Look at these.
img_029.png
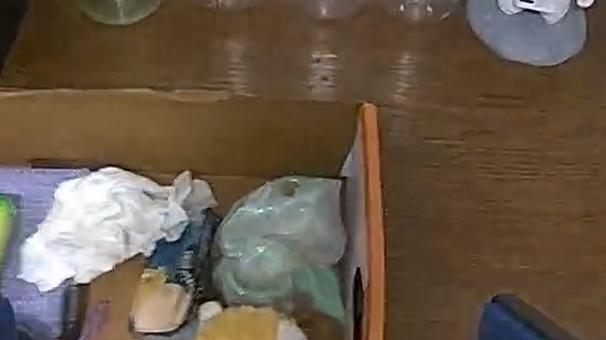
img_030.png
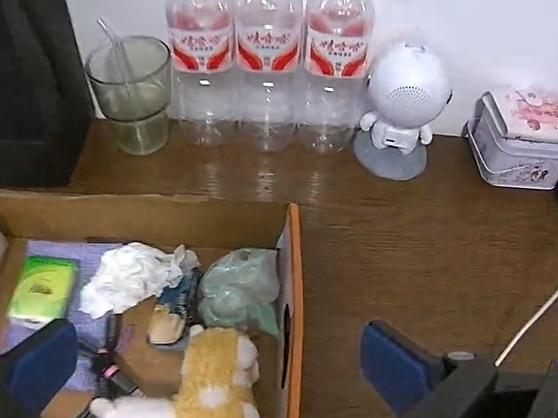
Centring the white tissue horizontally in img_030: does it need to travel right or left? Right.
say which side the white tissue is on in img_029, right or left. Left.
